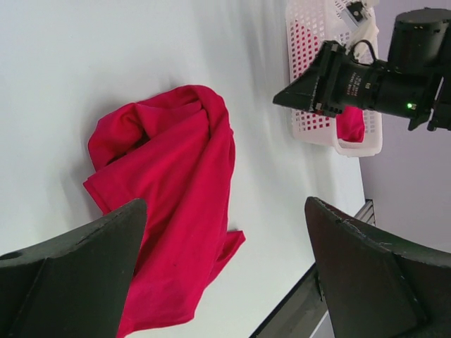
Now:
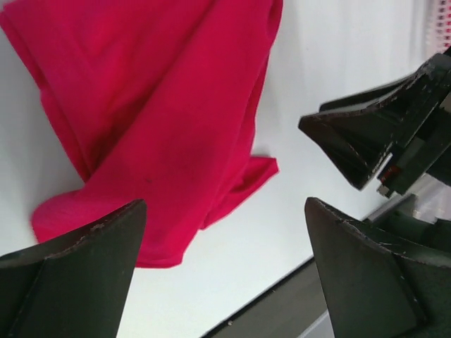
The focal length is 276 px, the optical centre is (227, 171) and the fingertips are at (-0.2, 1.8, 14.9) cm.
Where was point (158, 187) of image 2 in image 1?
[180, 267]
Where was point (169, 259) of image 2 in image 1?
[186, 315]
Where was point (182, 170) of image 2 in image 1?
[193, 254]
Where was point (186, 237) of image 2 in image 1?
[196, 297]
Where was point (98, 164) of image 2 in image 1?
[143, 260]
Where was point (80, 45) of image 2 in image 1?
[131, 192]
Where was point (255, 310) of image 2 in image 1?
out of view
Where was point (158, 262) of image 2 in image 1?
[180, 319]
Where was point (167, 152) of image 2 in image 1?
[184, 245]
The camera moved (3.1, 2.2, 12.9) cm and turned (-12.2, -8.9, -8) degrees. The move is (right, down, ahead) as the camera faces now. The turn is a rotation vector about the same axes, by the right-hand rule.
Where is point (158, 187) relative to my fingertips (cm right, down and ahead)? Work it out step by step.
Same point in image 1: (180, 267)
Lens distortion: small
Without the rotation = (180, 267) rotated by (12.2, 8.9, 8) degrees = (216, 200)
Disparity in x = 216 − 158 = 58 px
Pixels from centre = 216 − 227 = -11 px
Depth = (focal length × move right − pixels from centre × move ahead) ÷ disparity = (276 × 3.1 − (-11) × 12.9) ÷ 58 = (855.6 − (-141.9)) ÷ 58 = 997.5 ÷ 58 = 17.2 cm
Right of the camera = (x − centre x) × depth ÷ focal length = (158 − 227) × 17.2 ÷ 276 = -4.3 cm
Down from the camera = (y − centre y) × depth ÷ focal length = (187 − 171) × 17.2 ÷ 276 = 1.0 cm
Offset = (right, down, depth) − fingertips = (-4.3, 1.0, 17.2) − (-0.2, 1.8, 14.9) = (-4.1, -0.8, 2.3) cm
Would the fingertips close on that exact spot? no
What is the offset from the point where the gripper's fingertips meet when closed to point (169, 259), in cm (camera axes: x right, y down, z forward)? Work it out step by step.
Same point in image 1: (186, 315)
Lens distortion: small
Without the rotation = (186, 315) rotated by (12.2, 8.9, 8) degrees = (217, 242)
Disparity in x = 217 − 169 = 48 px
Pixels from centre = 217 − 227 = -10 px
Depth = (focal length × move right − pixels from centre × move ahead) ÷ disparity = (276 × 3.1 − (-10) × 12.9) ÷ 48 = (855.6 − (-129)) ÷ 48 = 984.6 ÷ 48 = 20.5 cm
Right of the camera = (x − centre x) × depth ÷ focal length = (169 − 227) × 20.5 ÷ 276 = -4.3 cm
Down from the camera = (y − centre y) × depth ÷ focal length = (259 − 171) × 20.5 ÷ 276 = 6.5 cm
Offset = (right, down, depth) − fingertips = (-4.3, 6.5, 20.5) − (-0.2, 1.8, 14.9) = (-4.1, 4.7, 5.6) cm
Would the fingertips close on that exact spot? no
